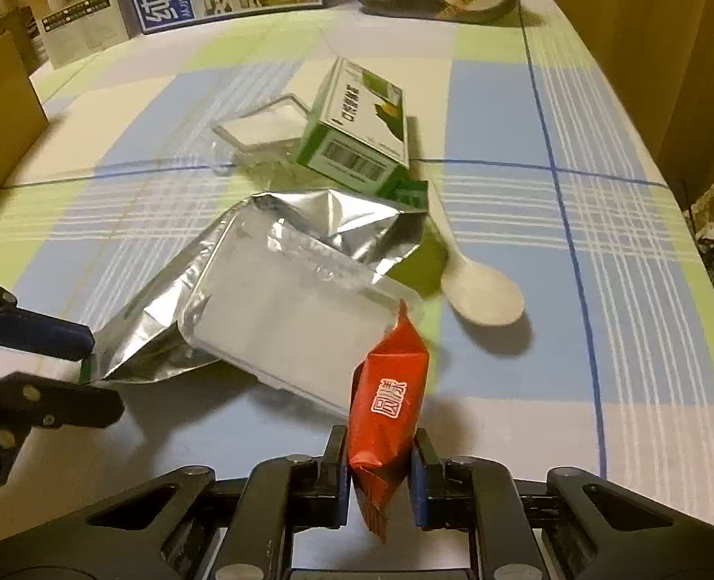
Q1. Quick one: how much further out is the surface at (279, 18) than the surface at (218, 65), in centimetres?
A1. 7.8

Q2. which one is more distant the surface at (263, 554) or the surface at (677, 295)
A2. surface at (677, 295)

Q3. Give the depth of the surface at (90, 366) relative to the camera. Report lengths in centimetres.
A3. 18.2

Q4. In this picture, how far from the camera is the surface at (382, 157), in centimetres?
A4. 25.5

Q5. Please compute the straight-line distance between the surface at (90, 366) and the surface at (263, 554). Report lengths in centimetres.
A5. 16.0

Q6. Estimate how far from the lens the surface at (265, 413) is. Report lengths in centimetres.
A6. 20.7

